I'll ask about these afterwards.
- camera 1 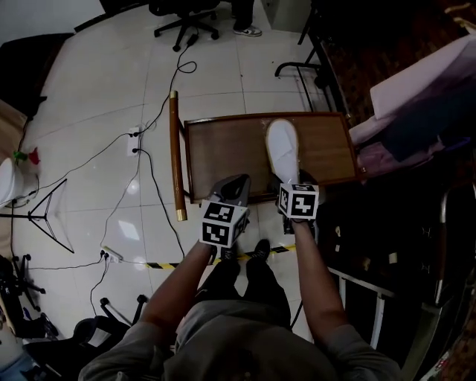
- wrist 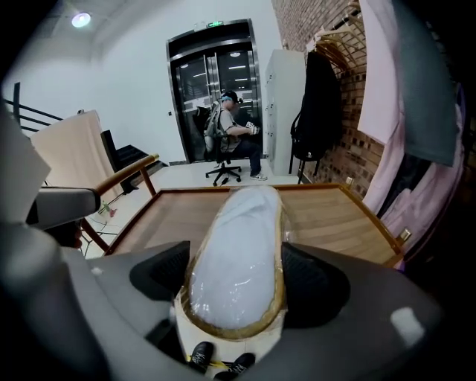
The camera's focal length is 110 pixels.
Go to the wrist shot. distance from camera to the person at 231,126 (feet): 4.2
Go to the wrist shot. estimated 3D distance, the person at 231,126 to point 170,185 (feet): 5.2
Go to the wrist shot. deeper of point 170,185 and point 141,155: point 141,155
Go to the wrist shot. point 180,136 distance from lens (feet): 8.2
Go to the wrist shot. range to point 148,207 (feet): 1.0
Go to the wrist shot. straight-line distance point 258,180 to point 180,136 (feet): 7.3
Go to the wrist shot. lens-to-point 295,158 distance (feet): 5.1
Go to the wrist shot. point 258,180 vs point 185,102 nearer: point 258,180
